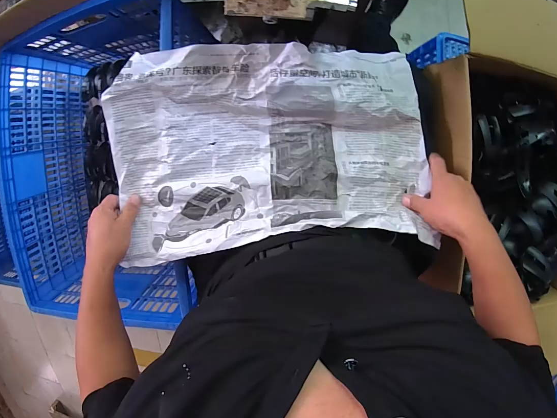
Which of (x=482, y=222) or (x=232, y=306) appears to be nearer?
(x=232, y=306)

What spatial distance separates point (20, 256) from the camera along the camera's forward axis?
55.9cm

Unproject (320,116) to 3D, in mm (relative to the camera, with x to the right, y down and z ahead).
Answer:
(64, -142, 467)

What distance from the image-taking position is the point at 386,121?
18.76 inches

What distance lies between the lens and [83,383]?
1.086 ft

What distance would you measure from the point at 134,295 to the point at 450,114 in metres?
0.752

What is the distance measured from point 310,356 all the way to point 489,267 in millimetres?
281

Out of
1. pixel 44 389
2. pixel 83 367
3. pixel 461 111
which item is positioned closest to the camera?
pixel 83 367

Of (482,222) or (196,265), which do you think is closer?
(482,222)

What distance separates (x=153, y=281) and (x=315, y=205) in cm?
48.4

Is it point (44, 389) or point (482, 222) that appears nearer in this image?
point (482, 222)

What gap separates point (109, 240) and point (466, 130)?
0.600m

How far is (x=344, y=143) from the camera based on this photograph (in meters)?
0.486

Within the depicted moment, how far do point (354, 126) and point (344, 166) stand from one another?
71 mm

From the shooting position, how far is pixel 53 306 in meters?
0.588

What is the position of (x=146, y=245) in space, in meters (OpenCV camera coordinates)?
(-0.213, 0.055, 0.474)

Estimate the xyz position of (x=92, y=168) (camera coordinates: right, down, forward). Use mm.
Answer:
(-547, -134, 817)

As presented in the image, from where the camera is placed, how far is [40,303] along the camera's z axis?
1.964 ft

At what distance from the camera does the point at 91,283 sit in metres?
0.397

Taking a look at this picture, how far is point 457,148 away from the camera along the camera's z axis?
48.6 centimetres

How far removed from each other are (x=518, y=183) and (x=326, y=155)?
17.84 inches

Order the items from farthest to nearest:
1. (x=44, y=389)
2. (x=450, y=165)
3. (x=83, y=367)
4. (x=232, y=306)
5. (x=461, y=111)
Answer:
(x=44, y=389) > (x=450, y=165) > (x=461, y=111) > (x=83, y=367) > (x=232, y=306)

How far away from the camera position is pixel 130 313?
0.570 meters
